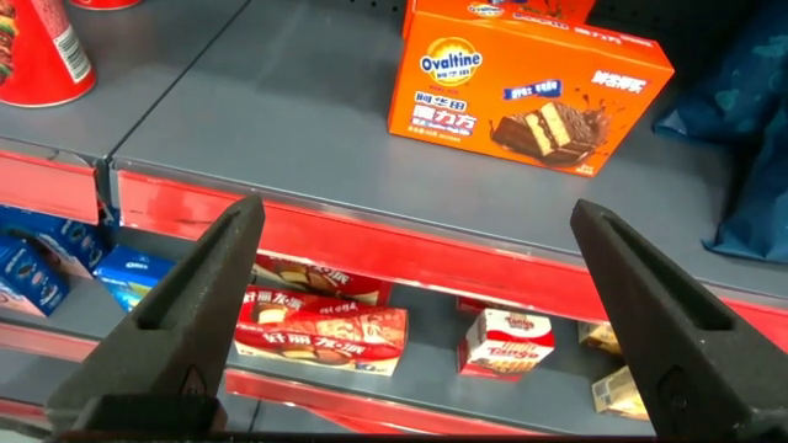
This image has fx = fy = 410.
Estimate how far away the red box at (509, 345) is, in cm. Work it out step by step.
Physical span ~ 12.4 cm
Edge pixels: (463, 340), (551, 351)
Apparent span = sqrt((551 - 463)**2 + (351 - 340)**2) = 89 px
Distance = focal length * physical span / apparent span = 410 * 12.4 / 89 = 57.1 cm
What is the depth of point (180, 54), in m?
0.35
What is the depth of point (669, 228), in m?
0.31
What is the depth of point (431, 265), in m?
0.28
